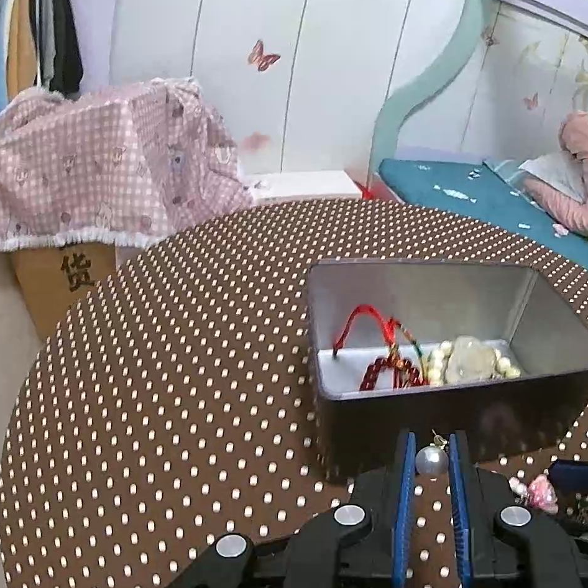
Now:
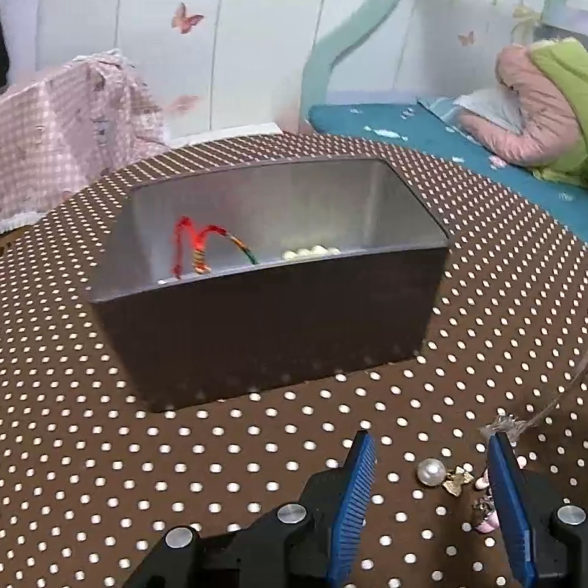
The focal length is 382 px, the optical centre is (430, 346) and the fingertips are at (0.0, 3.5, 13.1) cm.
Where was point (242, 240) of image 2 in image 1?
[412, 334]
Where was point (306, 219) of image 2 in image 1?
[456, 313]
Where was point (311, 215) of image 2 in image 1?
[460, 310]
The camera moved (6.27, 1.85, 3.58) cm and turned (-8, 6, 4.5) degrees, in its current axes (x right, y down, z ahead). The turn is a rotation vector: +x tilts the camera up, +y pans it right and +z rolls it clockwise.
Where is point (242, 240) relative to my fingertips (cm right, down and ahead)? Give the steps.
Same point in image 1: (412, 334)
Lens distortion: too large to triangulate
Depth ≈ 19.7 cm
Right of the camera ≈ -11.0 cm
Down from the camera ≈ -6.2 cm
Offset = (right, down, depth) - fingertips = (-11.0, -6.2, 19.7) - (0.0, 3.5, 13.1) = (-11.0, -9.7, 6.6) cm
If I closed now, would that point be between the fingertips? no
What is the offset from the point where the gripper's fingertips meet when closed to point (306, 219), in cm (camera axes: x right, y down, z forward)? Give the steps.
Same point in image 1: (456, 313)
Lens distortion: too large to triangulate
Depth ≈ 20.8 cm
Right of the camera ≈ -7.3 cm
Down from the camera ≈ -7.5 cm
Offset = (right, down, depth) - fingertips = (-7.3, -7.5, 20.8) - (0.0, 3.5, 13.1) = (-7.3, -11.0, 7.7) cm
If I closed now, would that point be between the fingertips? no
